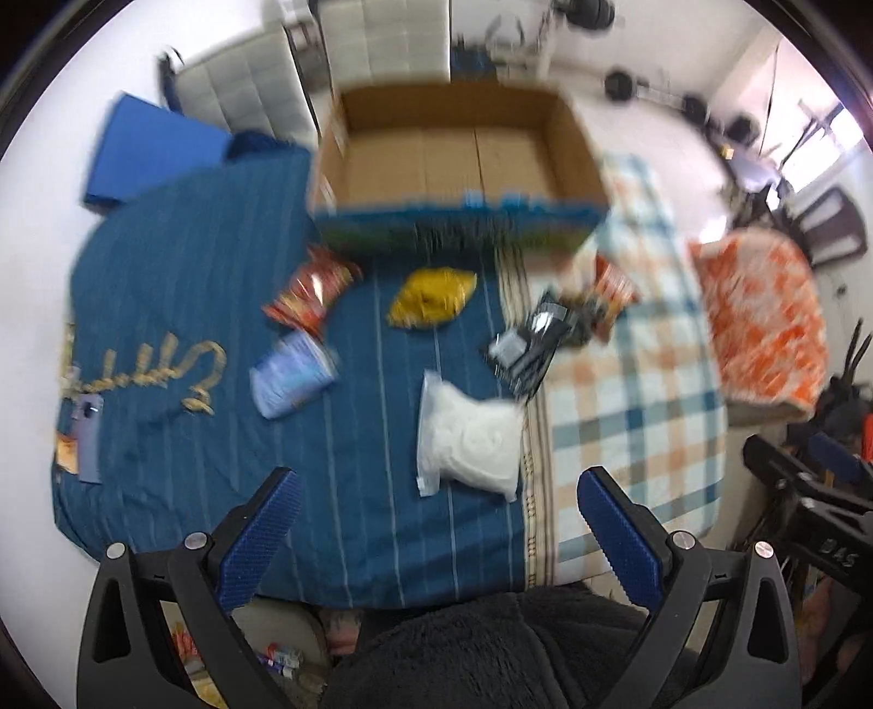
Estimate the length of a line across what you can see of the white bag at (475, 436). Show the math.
True size ~ 11.2 cm
Edge pixels: (417, 433), (522, 440)
Size in pixels = sqrt((522 - 417)**2 + (440 - 433)**2) = 105 px
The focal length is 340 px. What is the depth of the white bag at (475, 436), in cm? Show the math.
Distance = focal length * true size / size in pixels = 340 * 11.2 / 105 = 36.3 cm
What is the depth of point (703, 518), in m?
0.342
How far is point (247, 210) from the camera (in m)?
0.377
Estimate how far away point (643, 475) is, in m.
0.354
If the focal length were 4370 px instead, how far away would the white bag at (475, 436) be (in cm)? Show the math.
Distance = focal length * true size / size in pixels = 4370 * 11.2 / 105 = 466.1 cm
